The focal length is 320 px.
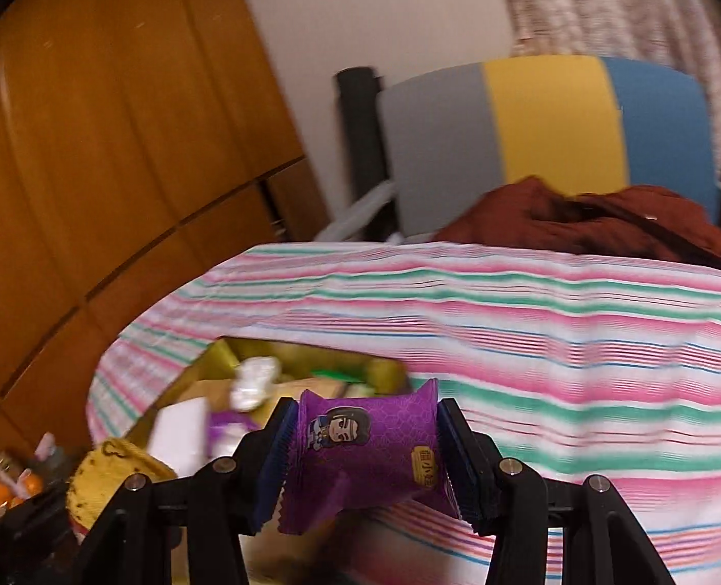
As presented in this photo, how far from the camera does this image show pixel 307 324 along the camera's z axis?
0.408m

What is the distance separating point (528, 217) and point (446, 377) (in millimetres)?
391

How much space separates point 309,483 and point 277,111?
1.463 m

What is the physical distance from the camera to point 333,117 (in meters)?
1.240

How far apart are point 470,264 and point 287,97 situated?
1.310 meters

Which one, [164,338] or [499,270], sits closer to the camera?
[499,270]

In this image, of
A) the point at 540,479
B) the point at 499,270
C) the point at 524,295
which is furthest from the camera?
the point at 499,270

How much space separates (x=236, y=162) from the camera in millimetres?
1037

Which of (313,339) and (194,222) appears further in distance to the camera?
(194,222)

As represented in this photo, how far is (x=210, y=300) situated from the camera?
63.7cm

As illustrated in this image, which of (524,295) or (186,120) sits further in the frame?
(186,120)

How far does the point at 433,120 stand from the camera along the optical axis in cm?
85.6

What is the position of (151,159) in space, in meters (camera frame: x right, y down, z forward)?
(-0.632, -0.421, 0.744)

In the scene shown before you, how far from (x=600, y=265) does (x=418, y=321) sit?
0.837 ft

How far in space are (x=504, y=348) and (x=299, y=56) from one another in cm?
144.6

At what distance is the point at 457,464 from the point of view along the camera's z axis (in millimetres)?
75

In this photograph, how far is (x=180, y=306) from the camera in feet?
2.234

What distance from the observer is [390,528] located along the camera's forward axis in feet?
0.536

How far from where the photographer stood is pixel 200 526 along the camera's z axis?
0.045m

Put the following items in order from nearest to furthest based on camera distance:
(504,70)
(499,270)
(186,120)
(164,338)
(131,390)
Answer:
(499,270) < (131,390) < (164,338) < (504,70) < (186,120)

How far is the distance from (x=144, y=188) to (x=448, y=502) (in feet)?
3.315

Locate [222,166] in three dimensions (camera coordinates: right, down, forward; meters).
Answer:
(-0.487, -0.460, 0.987)

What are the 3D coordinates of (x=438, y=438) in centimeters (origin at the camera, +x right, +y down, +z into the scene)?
(2.5, 4.6, 9.1)
